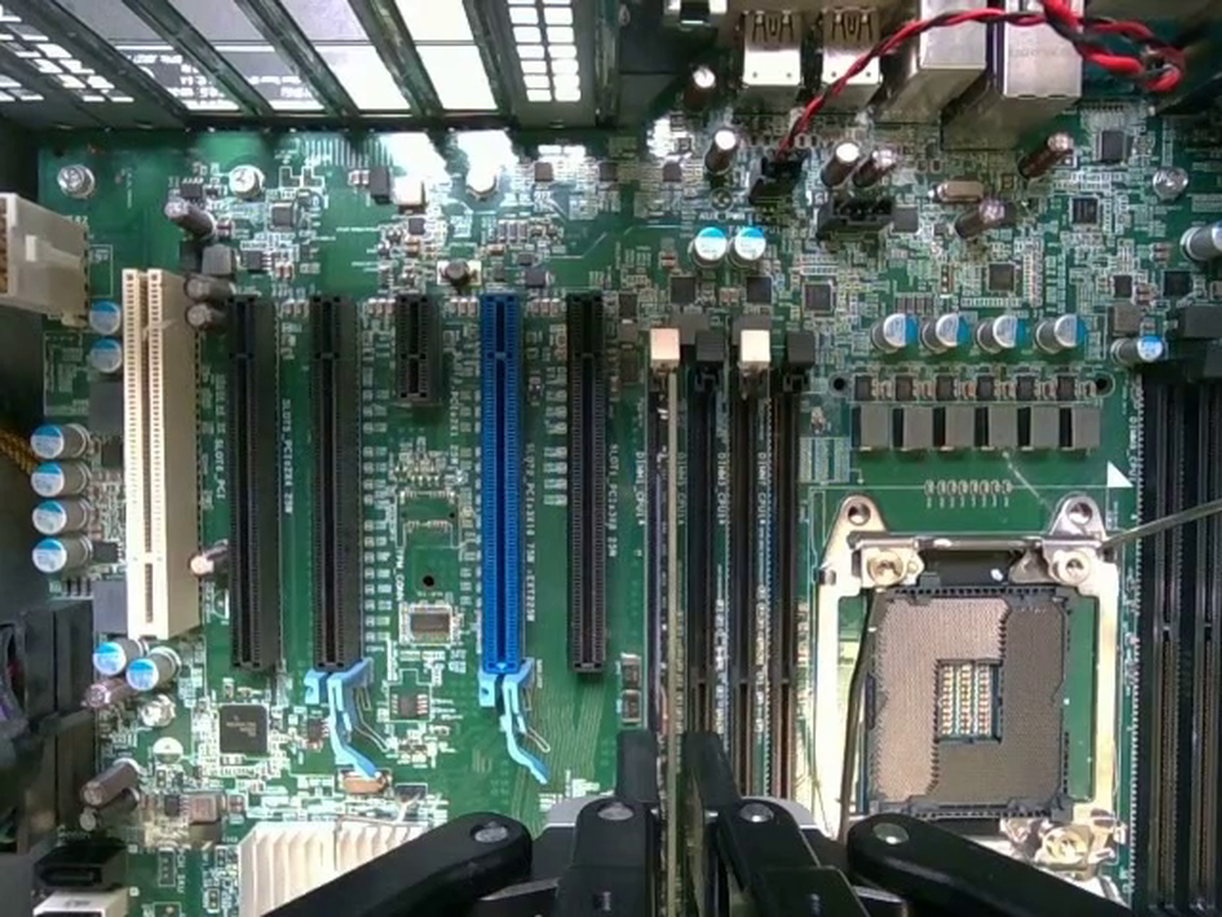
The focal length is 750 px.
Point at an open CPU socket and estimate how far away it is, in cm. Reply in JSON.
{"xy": [967, 690], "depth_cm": 18.8}
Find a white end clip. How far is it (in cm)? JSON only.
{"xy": [665, 348], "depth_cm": 16.8}
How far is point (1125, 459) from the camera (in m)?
0.188
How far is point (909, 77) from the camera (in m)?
0.163
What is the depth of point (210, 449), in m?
0.186
